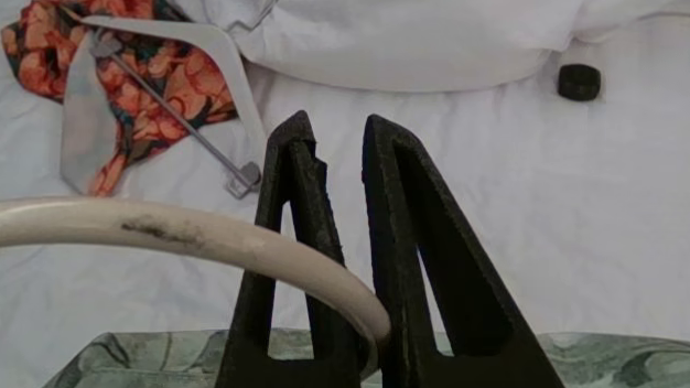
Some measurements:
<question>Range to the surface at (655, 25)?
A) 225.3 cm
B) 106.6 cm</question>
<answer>B</answer>
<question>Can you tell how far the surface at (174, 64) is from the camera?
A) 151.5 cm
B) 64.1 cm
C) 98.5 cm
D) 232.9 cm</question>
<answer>C</answer>
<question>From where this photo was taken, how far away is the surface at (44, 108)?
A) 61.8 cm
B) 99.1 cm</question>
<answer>B</answer>
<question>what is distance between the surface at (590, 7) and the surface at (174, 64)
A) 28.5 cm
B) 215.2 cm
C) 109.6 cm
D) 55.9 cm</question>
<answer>D</answer>
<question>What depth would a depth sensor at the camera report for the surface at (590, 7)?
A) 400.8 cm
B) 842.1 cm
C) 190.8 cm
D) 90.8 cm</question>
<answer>D</answer>
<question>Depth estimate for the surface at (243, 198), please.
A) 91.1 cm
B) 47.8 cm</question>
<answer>A</answer>
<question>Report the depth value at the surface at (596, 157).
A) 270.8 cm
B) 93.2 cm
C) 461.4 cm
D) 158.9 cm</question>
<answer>B</answer>
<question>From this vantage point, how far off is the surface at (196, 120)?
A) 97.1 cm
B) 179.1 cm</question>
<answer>A</answer>
